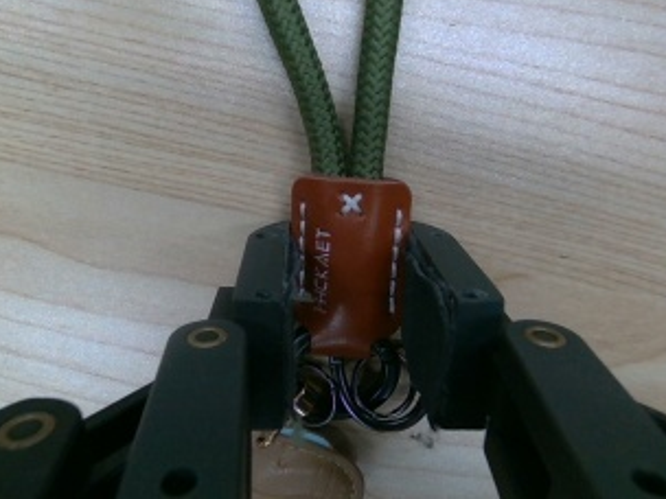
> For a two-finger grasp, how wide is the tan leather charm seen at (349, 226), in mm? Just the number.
18
